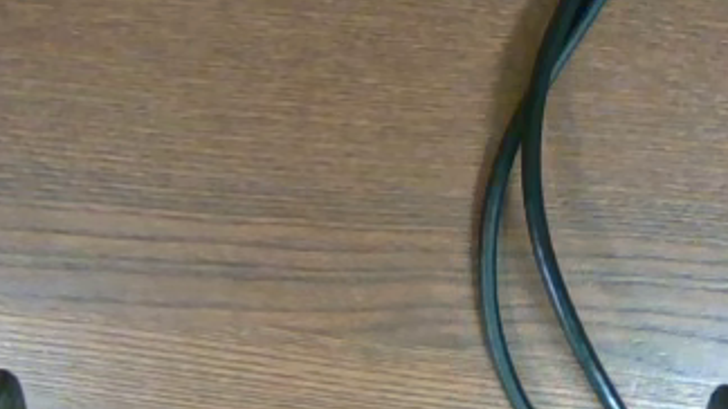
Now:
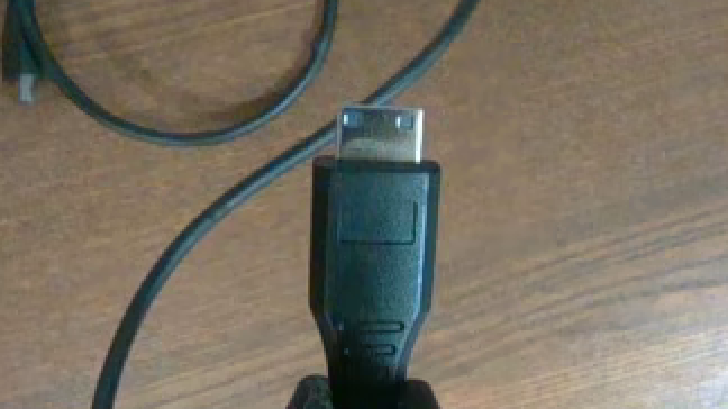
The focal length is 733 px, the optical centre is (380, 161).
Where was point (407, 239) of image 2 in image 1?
moved
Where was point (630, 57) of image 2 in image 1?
out of view
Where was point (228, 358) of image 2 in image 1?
[160, 209]
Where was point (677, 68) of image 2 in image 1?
out of view
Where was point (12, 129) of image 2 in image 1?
out of view
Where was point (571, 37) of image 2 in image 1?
out of view
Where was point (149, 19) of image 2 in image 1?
out of view
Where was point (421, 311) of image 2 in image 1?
moved
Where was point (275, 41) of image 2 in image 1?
out of view
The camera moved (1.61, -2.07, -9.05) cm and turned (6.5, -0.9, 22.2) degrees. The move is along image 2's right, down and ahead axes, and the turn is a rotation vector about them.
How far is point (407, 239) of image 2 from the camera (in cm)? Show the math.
In image 1: it moved, so can't triangulate
Depth ≈ 8.8 cm
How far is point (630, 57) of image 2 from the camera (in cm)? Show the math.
In image 1: out of view, so can't triangulate
Depth ≈ 31.0 cm
